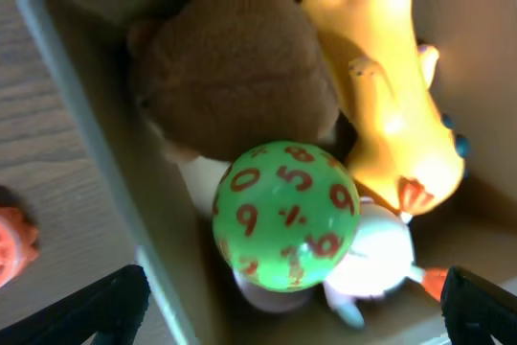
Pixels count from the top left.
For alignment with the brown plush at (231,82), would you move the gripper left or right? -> From what I can see, left.
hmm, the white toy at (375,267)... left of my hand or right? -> right
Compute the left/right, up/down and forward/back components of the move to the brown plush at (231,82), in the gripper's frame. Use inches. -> Move 0.9 in left, 1.9 in up and 2.5 in forward.
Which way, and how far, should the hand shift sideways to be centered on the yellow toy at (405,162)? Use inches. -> 2.3 in right, roughly.
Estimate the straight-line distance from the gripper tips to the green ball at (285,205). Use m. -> Roughly 0.028 m.
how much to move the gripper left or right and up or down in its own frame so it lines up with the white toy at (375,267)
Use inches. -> The alignment correction needed for the white toy at (375,267) in the gripper frame is 1.7 in right and 1.4 in down.
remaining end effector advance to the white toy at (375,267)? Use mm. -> Still 45 mm.
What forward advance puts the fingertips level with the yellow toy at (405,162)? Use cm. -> The yellow toy at (405,162): 7.4 cm.
